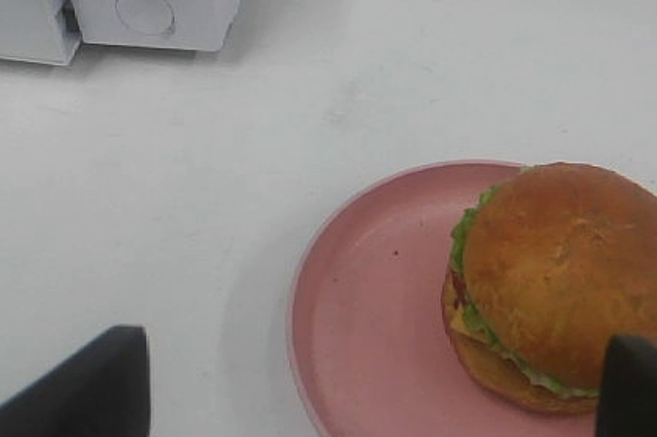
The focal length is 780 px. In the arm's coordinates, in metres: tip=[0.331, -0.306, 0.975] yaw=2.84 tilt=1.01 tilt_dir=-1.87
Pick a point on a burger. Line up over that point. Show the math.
Burger: at (576, 274)
Where the gripper would land: below the image
Offset right in the image ≈ 0.081 m
Offset up in the image ≈ 0.110 m
Image right, in the arm's axes = (cos(yaw), sin(yaw)) = (cos(2.84), sin(2.84)) = (-0.955, 0.297)
Image up, in the arm's axes = (-sin(yaw), cos(yaw)) = (-0.297, -0.955)
Move = offset right × image right + offset up × image up = 0.081 × (-0.955, 0.297) + 0.110 × (-0.297, -0.955) = (-0.110, -0.081) m
Goal = tip + move = (0.331, -0.306) + (-0.110, -0.081) = (0.221, -0.387) m
Distance to move = √((-0.110)² + (-0.081)²) = 0.137 m
Lined up already (within 0.02 m)? 0.137 ≥ 0.02, so no
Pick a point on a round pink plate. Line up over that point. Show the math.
Round pink plate: at (366, 367)
Where the gripper would land: below the image
Offset right in the image ≈ -0.002 m
Offset up in the image ≈ 0.108 m
Image right, in the arm's axes = (cos(yaw), sin(yaw)) = (cos(2.84), sin(2.84)) = (-0.955, 0.297)
Image up, in the arm's axes = (-sin(yaw), cos(yaw)) = (-0.297, -0.955)
Move = offset right × image right + offset up × image up = -0.002 × (-0.955, 0.297) + 0.108 × (-0.297, -0.955) = (-0.030, -0.104) m
Goal = tip + move = (0.331, -0.306) + (-0.030, -0.104) = (0.301, -0.410) m
Distance to move = √((-0.030)² + (-0.104)²) = 0.108 m
Lined up already (within 0.02 m)? 0.108 ≥ 0.02, so no
